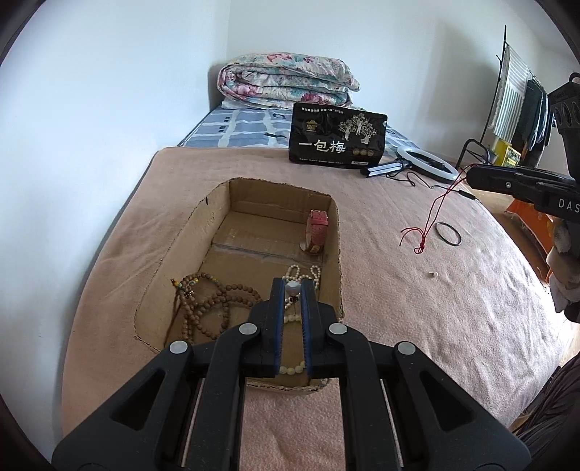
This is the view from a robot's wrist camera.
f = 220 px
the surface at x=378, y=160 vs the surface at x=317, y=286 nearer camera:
surface at x=317, y=286
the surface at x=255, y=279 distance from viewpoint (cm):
26.5
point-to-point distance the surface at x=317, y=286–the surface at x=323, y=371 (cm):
20.5
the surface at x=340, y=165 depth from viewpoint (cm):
53.5
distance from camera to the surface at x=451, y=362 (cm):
19.0
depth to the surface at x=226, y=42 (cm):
105.9
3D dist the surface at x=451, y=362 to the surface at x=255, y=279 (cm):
28.0
